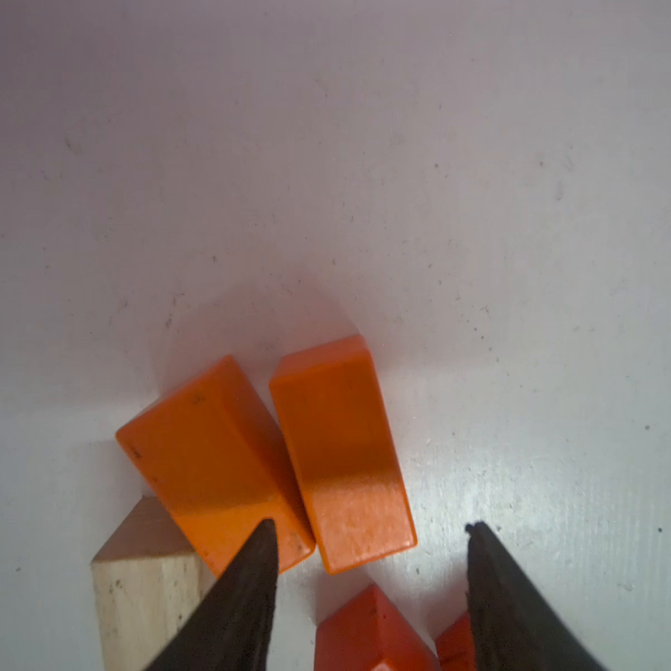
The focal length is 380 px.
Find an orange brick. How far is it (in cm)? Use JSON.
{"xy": [204, 443], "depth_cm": 10.6}
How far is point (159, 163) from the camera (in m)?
0.12
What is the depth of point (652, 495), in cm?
15.4
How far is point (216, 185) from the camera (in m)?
0.12
